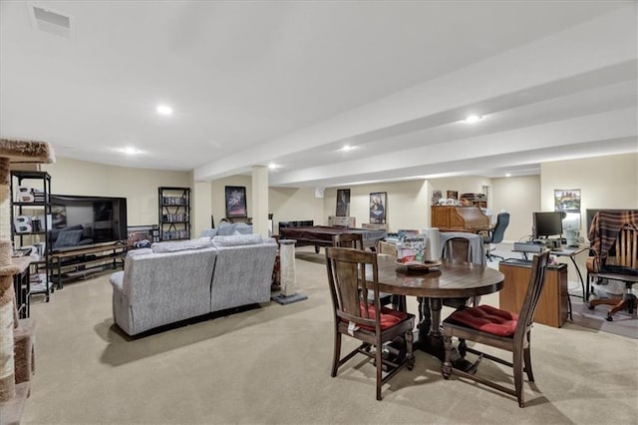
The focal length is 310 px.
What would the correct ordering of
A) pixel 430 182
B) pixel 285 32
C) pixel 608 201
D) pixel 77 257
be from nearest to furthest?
pixel 285 32 < pixel 608 201 < pixel 77 257 < pixel 430 182

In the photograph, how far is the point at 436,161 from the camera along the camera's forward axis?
5.29 metres

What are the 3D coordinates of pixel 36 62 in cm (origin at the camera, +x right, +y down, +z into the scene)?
(-210, -112, 232)

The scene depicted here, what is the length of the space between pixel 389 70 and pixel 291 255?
258 cm

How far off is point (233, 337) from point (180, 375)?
2.26ft

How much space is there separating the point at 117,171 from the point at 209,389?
678 cm

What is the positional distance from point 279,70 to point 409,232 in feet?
5.84

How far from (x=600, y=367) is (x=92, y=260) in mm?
7031

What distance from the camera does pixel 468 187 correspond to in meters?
9.72

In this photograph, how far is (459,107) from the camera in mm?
2531

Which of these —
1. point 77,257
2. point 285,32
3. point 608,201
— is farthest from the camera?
point 77,257

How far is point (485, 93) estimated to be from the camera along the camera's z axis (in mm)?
2363

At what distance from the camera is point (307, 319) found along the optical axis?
11.4 ft

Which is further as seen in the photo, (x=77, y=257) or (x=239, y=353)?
(x=77, y=257)

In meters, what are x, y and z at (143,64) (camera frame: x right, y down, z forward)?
(-1.34, -1.13, 2.37)

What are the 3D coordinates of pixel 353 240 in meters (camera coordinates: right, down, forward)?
(0.35, 0.29, 3.14)

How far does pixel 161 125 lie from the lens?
3.97m

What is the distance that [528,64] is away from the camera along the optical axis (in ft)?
7.04

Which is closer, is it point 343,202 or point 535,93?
point 535,93

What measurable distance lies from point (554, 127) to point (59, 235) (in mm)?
7781

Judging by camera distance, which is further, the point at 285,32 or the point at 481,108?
the point at 481,108

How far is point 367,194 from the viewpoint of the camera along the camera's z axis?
10.1 meters

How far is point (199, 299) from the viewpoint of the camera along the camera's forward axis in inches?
131
